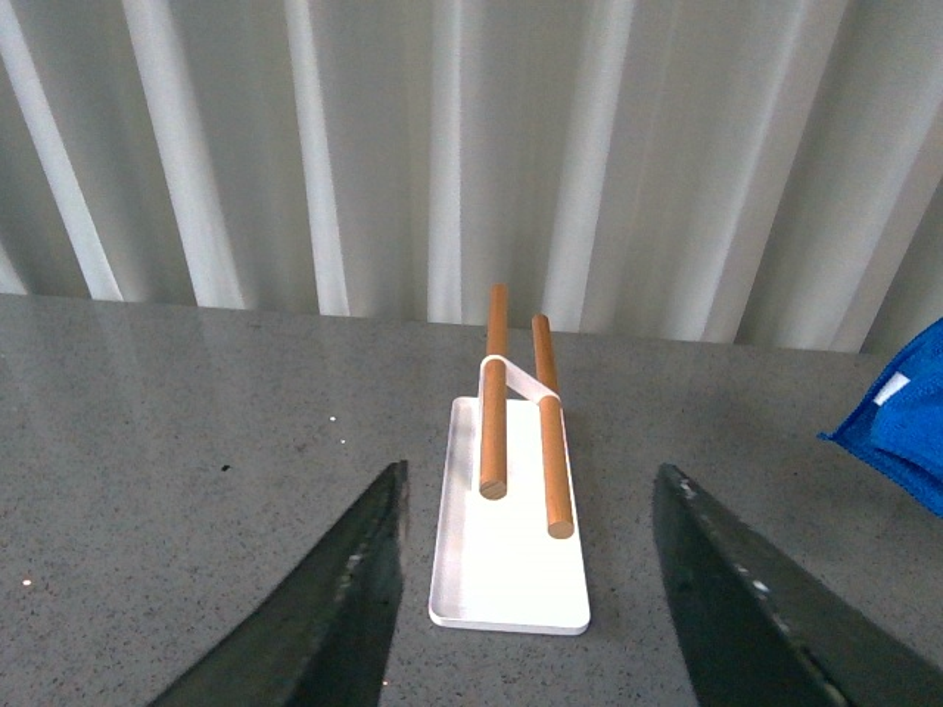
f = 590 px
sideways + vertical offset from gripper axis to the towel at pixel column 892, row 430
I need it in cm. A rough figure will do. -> Move the gripper 25 centimetres right and 14 centimetres down.
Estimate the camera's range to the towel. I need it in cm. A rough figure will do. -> 35 centimetres, roughly.
